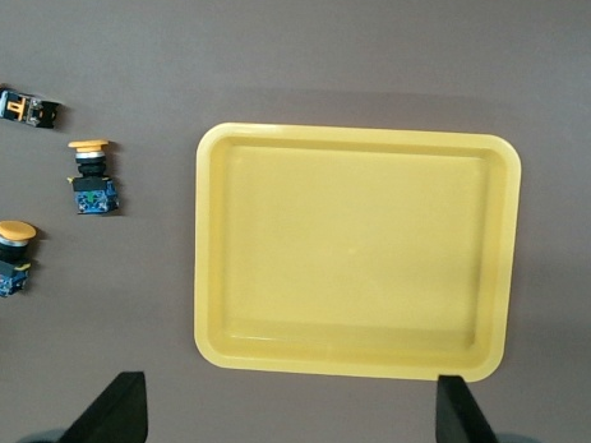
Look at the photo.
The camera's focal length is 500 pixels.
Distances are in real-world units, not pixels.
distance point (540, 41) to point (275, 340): 43.3 cm
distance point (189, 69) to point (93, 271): 25.3 cm
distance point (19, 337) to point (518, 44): 65.1 cm
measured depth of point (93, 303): 58.7 cm
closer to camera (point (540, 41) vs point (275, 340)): Point (540, 41)
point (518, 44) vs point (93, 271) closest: Point (518, 44)
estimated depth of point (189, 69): 53.3 cm
